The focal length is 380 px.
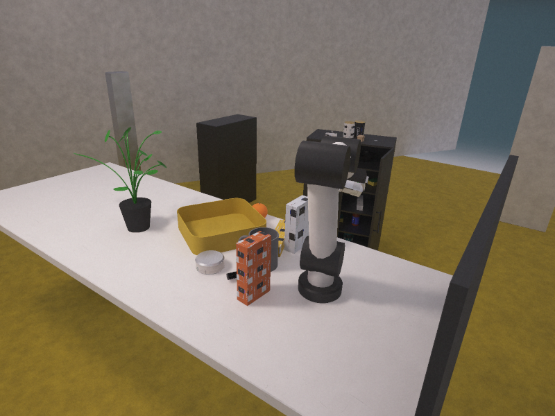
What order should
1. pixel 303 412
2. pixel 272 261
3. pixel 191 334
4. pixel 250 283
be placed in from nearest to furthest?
pixel 303 412, pixel 191 334, pixel 250 283, pixel 272 261

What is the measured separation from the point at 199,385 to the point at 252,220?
0.920 meters

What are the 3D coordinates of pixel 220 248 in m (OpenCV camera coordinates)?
(-0.179, 0.128, 1.186)

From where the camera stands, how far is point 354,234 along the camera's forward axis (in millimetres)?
2810

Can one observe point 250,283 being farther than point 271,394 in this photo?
Yes

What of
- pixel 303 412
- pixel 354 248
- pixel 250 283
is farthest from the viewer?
pixel 354 248

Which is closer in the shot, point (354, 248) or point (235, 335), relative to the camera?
point (235, 335)

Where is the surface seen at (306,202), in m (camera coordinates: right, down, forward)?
(0.090, -0.016, 1.173)

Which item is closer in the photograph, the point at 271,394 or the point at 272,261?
the point at 271,394

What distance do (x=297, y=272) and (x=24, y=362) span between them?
63.54 inches

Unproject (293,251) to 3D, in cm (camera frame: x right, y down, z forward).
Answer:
(5.2, 13.8, 119.4)

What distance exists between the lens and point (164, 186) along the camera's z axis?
1.689 m

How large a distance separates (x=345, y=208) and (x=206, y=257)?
6.075 feet

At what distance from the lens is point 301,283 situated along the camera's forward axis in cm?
99.6

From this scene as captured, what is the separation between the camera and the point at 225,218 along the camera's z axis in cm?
140.7

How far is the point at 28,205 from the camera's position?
146.8 centimetres

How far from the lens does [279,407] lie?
71.9 cm

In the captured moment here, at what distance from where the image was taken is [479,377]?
1852 millimetres

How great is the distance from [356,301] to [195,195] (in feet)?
2.898

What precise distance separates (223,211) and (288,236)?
34.7 centimetres

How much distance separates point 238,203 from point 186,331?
2.110 ft

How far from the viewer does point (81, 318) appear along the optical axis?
214.9cm

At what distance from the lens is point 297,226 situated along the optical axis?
45.98 inches
